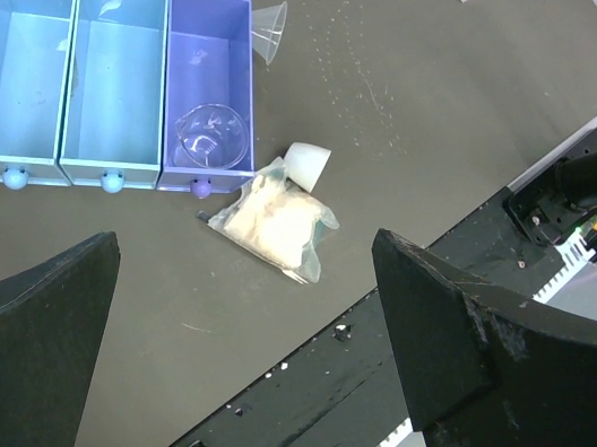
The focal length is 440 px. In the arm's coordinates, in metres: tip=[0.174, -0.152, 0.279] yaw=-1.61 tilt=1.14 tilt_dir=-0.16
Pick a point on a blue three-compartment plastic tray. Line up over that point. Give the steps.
Blue three-compartment plastic tray: at (44, 166)
Going straight down, the gripper lands at: (173, 278)
Gap right in the image ~ -0.104 m
Gap up in the image ~ 0.077 m
Image right, in the arm's axes = (cos(yaw), sin(yaw)) = (cos(-1.61), sin(-1.61)) = (-0.039, -0.999)
Image up, in the arm's axes = (-sin(yaw), cos(yaw)) = (0.999, -0.039)
Move = gap right * image right + gap up * image up = -0.104 * (-0.039, -0.999) + 0.077 * (0.999, -0.039) = (0.081, 0.101) m
Goal = tip + move = (0.174, -0.152) + (0.081, 0.101) = (0.255, -0.051) m
Length of the move = sqrt(0.081**2 + 0.101**2) = 0.129 m
Already lined up (within 0.02 m)? 0.129 >= 0.02, so no
